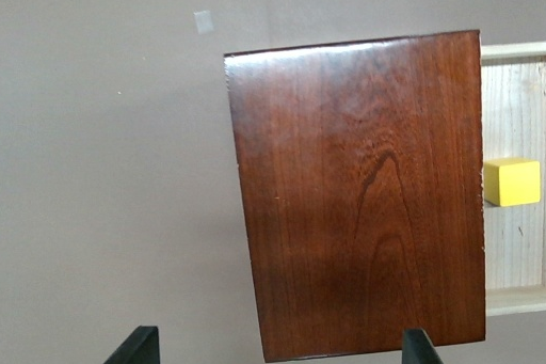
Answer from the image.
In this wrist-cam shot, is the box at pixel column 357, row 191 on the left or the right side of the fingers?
right

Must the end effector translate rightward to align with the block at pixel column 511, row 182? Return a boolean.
true

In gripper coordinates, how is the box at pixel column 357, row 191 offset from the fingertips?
right 6.3 cm, up 3.0 cm and forward 27.6 cm

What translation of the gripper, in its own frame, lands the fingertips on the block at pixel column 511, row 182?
right 24.6 cm, up 3.7 cm and forward 31.8 cm

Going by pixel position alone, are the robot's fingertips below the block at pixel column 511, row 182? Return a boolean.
true

